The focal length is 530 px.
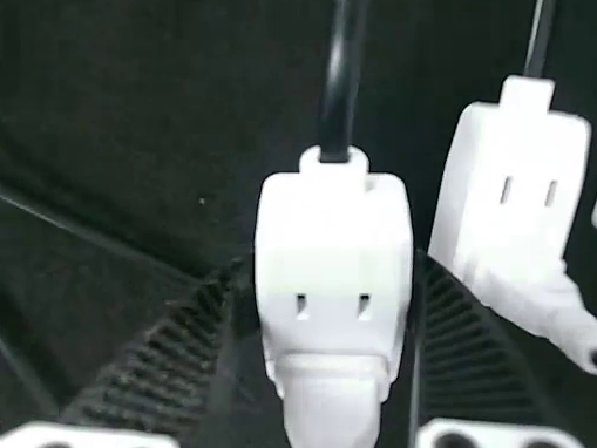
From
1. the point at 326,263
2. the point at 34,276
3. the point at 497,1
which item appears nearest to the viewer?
the point at 326,263

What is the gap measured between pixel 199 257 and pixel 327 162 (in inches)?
2.50

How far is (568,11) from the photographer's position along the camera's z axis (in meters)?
0.14

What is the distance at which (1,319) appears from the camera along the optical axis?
0.520 ft

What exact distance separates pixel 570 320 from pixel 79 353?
13.4 centimetres

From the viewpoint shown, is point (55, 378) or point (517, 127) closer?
point (517, 127)

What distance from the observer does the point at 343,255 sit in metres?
0.11

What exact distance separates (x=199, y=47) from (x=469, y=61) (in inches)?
2.79

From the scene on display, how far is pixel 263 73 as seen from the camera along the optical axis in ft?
0.46

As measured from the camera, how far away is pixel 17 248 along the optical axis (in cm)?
15.2

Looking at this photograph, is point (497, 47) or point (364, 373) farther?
point (497, 47)

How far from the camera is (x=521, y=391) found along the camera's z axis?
0.09 m

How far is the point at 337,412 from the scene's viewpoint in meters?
0.12

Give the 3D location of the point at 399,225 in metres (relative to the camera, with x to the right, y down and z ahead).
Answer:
(0.020, 0.000, 0.105)

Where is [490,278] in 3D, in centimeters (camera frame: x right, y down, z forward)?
(4.8, 1.4, 13.2)

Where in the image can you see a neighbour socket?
(516, 191)

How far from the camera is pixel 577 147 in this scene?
12.5cm

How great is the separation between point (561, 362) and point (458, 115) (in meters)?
0.09
